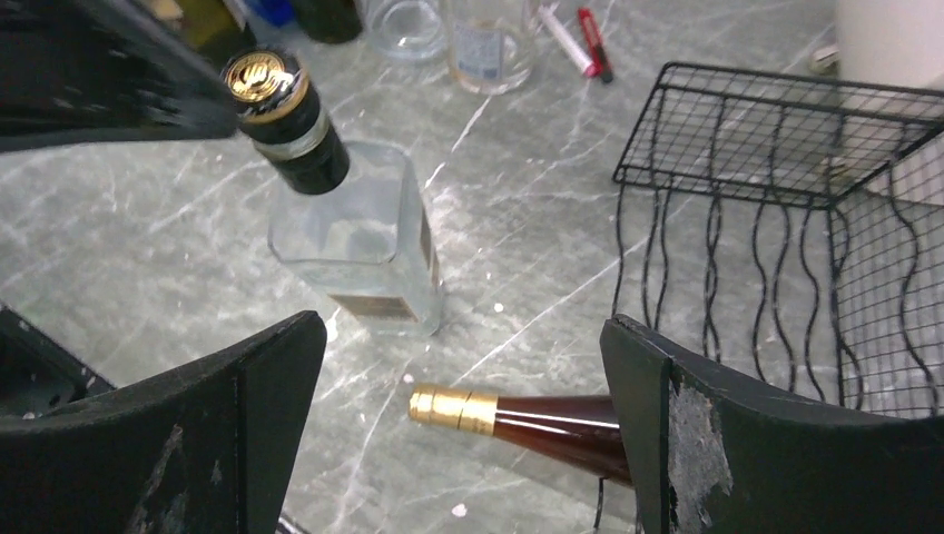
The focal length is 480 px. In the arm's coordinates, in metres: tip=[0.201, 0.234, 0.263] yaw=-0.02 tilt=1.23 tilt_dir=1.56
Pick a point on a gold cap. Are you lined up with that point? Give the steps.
Gold cap: pixel (456, 408)
Where the gripper would land if lowered vertically: (482, 393)
Error right in the image ≈ -0.017 m
Error up in the image ≈ -0.010 m
Image right, in the arm's axes = (cos(yaw), sin(yaw)) = (cos(-0.02), sin(-0.02)) = (1.000, -0.020)
Image up, in the arm's axes = (-sin(yaw), cos(yaw)) = (0.020, 1.000)
Move = error right × image right + error up × image up = -0.017 × (1.000, -0.020) + (-0.010) × (0.020, 1.000) = (-0.017, -0.010) m
New position = tip + move = (0.201, 0.234) + (-0.017, -0.010) = (0.184, 0.224) m
Distance to move = √((-0.017)² + (-0.010)²) = 0.01972 m
Lined up (within 0.02 m)? 0.01972 < 0.02, so yes
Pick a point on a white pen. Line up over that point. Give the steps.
White pen: pixel (578, 56)
Where the gripper would land if lowered vertically: (482, 393)
Error right in the image ≈ 0.094 m
Error up in the image ≈ 0.332 m
Image right, in the arm's axes = (cos(yaw), sin(yaw)) = (cos(-0.02), sin(-0.02)) = (1.000, -0.020)
Image up, in the arm's axes = (-sin(yaw), cos(yaw)) = (0.020, 1.000)
Move = error right × image right + error up × image up = 0.094 × (1.000, -0.020) + 0.332 × (0.020, 1.000) = (0.101, 0.330) m
New position = tip + move = (0.201, 0.234) + (0.101, 0.330) = (0.302, 0.564) m
Distance to move = √(0.101² + 0.330²) = 0.345 m
Lined up to begin with (within 0.02 m)? 0.345 ≥ 0.02, so no
